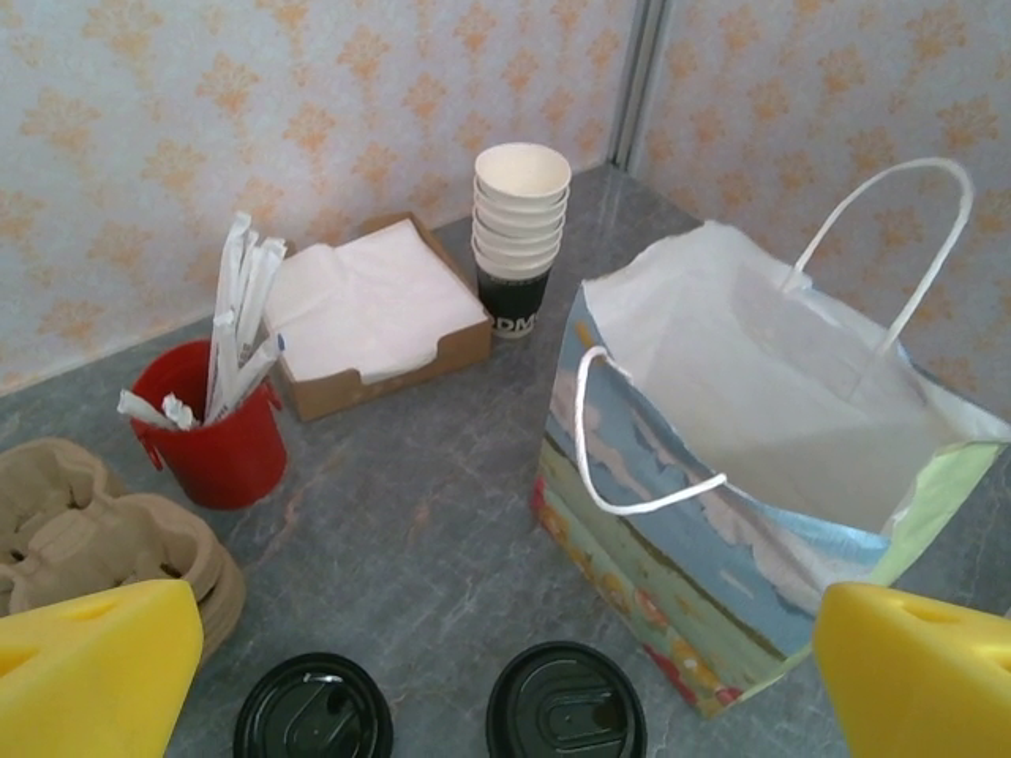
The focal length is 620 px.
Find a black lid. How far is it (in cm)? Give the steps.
Pixel: (563, 701)
Opposite edges: (490, 700), (637, 700)
Size in pixels = 637 − 490 = 147 px
Physical size ≈ 8.2 cm
Distance from the camera = focal length × physical size ÷ size in pixels = 620 × 8.2 ÷ 147 = 34.6 cm
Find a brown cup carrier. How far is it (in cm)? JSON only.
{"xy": [79, 537], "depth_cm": 40.1}
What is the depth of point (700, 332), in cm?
40.2
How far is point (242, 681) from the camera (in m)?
0.446
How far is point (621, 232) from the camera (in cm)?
83.2
